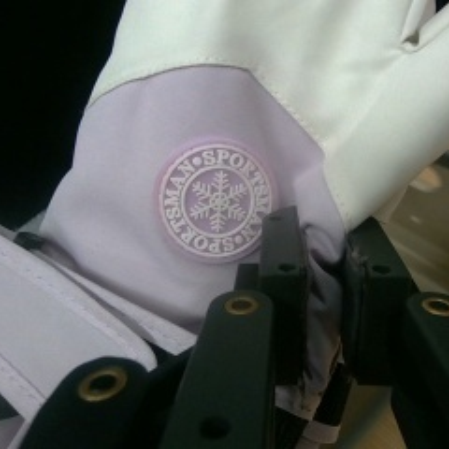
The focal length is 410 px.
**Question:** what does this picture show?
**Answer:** a black gripper is holding a lilac and white glove-like item with a round snowflake badge on it.

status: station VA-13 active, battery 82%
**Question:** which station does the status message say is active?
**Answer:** VA-13

**Question:** For this image, determine the depth of the round snowflake badge at x=216, y=201. Answer in millimetres.
**Answer:** ~96mm.

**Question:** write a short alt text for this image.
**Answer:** black gripper jaws pinching a lilac and white glove-like item.

**Question:** What would you say the width of the round snowflake badge at x=216, y=201 is (millimetres)?
**Answer:** ~25mm.

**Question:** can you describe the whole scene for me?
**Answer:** a pale purple and white fabric item, which looks like a sports glove, fills most of the view, with a round badge on its purple part. black gripper jaws with brass-coloured rings at their joints come in from the bottom and pinch the fabric. the top left corner is very dark.

